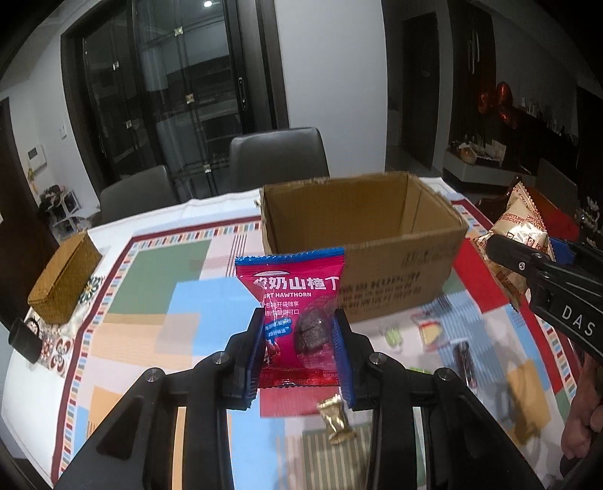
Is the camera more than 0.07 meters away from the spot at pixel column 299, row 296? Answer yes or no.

yes

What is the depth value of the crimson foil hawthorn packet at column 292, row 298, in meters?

0.104 meters

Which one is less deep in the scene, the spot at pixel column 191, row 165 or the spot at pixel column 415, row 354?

the spot at pixel column 415, row 354

